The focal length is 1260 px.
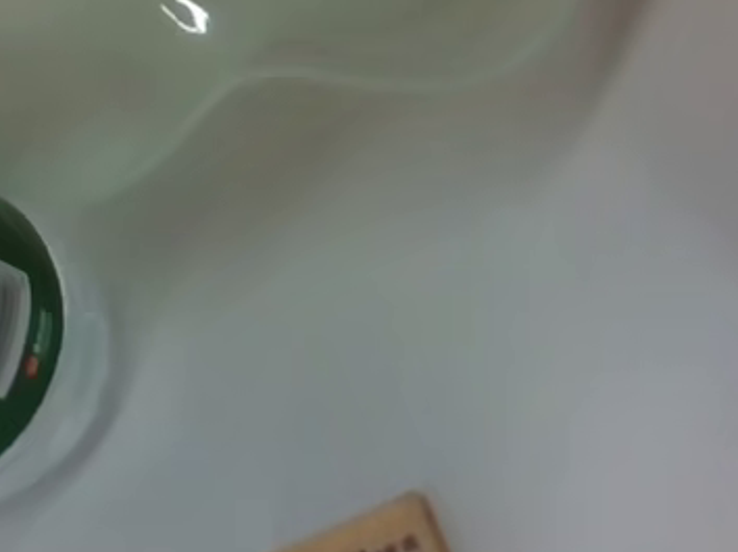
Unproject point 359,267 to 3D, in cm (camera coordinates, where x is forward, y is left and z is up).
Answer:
(23.4, 0.2, 0.2)

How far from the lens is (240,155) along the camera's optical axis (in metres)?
0.24

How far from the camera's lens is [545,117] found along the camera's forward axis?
0.766ft

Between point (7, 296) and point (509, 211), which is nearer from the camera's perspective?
point (7, 296)

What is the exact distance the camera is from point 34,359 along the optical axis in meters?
0.20

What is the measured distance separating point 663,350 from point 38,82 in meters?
0.13

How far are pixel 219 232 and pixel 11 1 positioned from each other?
0.07 meters

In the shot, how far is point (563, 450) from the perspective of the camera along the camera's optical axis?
0.22 metres

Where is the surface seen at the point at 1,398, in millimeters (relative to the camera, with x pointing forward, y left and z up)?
(196, 58, -19)

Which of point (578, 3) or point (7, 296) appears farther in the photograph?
point (578, 3)

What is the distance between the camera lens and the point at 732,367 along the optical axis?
0.704ft

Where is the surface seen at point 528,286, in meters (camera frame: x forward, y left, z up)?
(0.226, -0.028, -0.002)

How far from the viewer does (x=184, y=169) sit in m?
0.25

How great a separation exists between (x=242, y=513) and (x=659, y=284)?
84mm

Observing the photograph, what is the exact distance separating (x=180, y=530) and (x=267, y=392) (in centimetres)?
3.0

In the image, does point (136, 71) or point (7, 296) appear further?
point (136, 71)

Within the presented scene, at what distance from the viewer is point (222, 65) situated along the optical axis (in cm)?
25.0

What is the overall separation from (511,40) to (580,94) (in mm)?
17

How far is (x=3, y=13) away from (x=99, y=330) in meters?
0.08

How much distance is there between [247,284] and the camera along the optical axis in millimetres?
238

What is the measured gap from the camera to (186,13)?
0.25 meters
